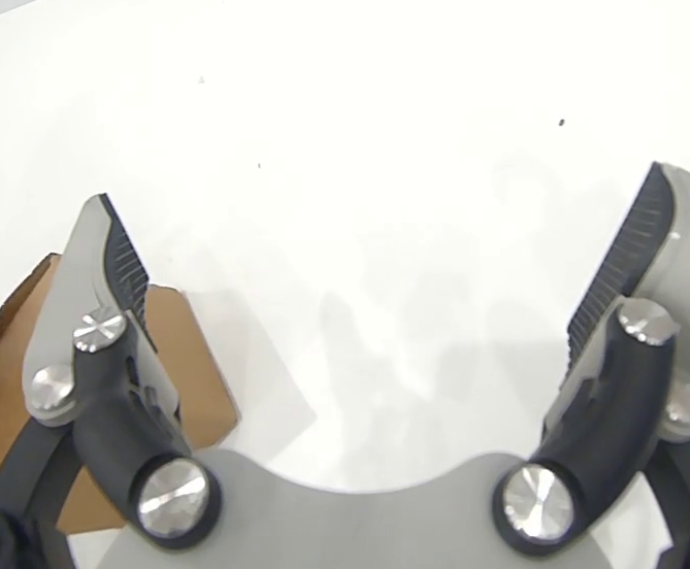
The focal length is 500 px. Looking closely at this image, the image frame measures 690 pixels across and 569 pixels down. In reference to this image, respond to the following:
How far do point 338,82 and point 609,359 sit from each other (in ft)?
0.833

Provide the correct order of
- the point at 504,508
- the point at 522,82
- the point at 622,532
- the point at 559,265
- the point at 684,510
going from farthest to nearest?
1. the point at 522,82
2. the point at 559,265
3. the point at 622,532
4. the point at 684,510
5. the point at 504,508

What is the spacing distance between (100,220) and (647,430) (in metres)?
0.103

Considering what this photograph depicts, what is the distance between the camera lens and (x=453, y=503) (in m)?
0.065

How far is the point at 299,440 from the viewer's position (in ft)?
0.778

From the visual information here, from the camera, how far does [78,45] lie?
1.454 feet

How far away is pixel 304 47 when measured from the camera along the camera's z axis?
313mm

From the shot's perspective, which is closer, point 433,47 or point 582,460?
point 582,460

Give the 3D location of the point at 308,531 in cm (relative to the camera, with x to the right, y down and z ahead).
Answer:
(-0.4, 2.8, 6.3)

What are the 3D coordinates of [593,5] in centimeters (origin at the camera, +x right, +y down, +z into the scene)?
(13.0, -14.0, 23.1)

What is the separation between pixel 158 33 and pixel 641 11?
0.361 meters

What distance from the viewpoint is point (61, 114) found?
411 millimetres

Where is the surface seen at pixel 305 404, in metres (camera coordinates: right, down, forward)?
(-0.016, 0.054, 0.241)

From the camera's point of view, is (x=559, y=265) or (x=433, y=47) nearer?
(x=559, y=265)

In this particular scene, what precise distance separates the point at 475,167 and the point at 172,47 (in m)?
0.283

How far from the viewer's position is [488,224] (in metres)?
0.227

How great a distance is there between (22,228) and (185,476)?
1.286 feet

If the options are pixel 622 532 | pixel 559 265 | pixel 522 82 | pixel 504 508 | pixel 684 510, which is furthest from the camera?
pixel 522 82

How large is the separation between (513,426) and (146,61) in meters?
0.376

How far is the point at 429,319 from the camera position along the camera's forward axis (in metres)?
0.227

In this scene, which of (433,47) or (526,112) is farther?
(433,47)

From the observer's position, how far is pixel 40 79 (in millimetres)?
450

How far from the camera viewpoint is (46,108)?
1.396 ft
